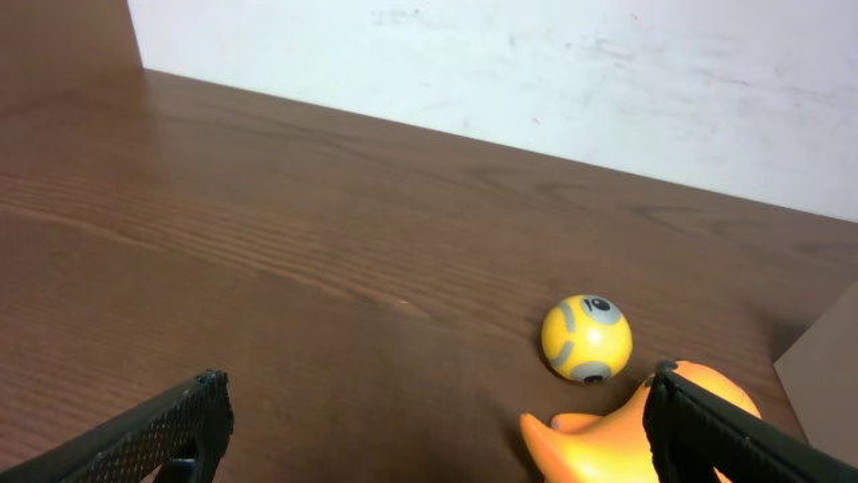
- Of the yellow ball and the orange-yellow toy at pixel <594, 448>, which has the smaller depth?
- Between the yellow ball and the orange-yellow toy at pixel <594, 448>, the one more in the foreground is the orange-yellow toy.
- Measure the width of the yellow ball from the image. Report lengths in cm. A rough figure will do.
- The width across the yellow ball works out to 6 cm.
